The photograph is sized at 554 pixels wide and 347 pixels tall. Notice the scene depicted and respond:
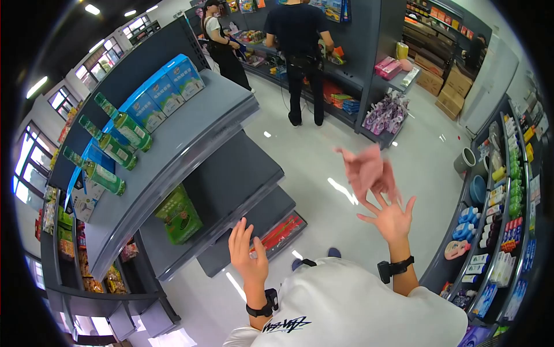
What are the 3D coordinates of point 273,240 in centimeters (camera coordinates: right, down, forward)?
(-8.5, 51.7, 139.5)

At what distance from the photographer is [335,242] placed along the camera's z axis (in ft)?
4.822

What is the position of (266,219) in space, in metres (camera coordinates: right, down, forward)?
(-0.113, 0.265, 1.106)

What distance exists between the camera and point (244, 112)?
1.036ft

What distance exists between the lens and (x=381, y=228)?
44.3 centimetres

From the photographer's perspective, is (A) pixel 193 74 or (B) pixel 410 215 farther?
(B) pixel 410 215

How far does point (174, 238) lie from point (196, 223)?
0.393ft

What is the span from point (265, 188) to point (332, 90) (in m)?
1.903

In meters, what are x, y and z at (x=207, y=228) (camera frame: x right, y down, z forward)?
(-0.264, 0.175, 0.555)

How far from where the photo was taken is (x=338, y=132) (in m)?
2.022

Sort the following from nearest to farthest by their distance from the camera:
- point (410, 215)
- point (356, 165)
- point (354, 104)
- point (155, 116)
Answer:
point (155, 116)
point (410, 215)
point (356, 165)
point (354, 104)

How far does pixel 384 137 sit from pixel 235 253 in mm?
1976

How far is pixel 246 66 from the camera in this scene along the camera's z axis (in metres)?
2.808

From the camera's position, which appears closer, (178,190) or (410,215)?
(410,215)

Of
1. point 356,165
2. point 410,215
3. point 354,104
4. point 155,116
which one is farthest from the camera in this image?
point 354,104

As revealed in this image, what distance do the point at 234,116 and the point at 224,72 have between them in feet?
8.667

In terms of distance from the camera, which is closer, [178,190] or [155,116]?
[155,116]

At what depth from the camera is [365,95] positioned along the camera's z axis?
4.614 ft

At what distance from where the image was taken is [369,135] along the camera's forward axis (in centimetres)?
181.7

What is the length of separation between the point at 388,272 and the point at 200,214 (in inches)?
25.68

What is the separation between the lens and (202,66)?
1.439 feet

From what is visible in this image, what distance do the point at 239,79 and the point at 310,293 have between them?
283.7cm

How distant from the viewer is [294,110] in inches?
73.91
